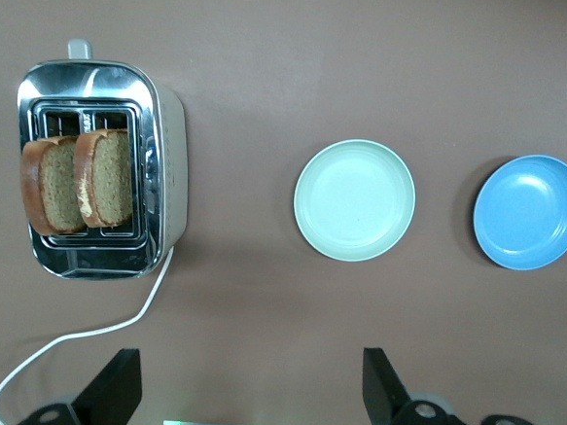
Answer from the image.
Q: So how far away from us is the blue plate @ (531, 211) in this picture?
(a) 65.2 centimetres
(b) 138.8 centimetres
(c) 30.6 centimetres
A: (a)
Q: I want to know how far the green plate @ (353, 198) is from the camera.
(a) 115.3 centimetres
(b) 62.7 centimetres
A: (b)
Q: What's the camera-distance offset of the spot at (441, 373) beyond the spot at (429, 405)?
(a) 59.5 centimetres
(b) 92.1 centimetres
A: (a)
Q: Which is closest to the camera between the spot at (227, 232) and the spot at (164, 162)?
(a) the spot at (164, 162)
(b) the spot at (227, 232)
A: (a)
Q: Which of the two, the spot at (482, 358) or the spot at (304, 185), is further from the camera?
(a) the spot at (304, 185)
(b) the spot at (482, 358)
A: (b)
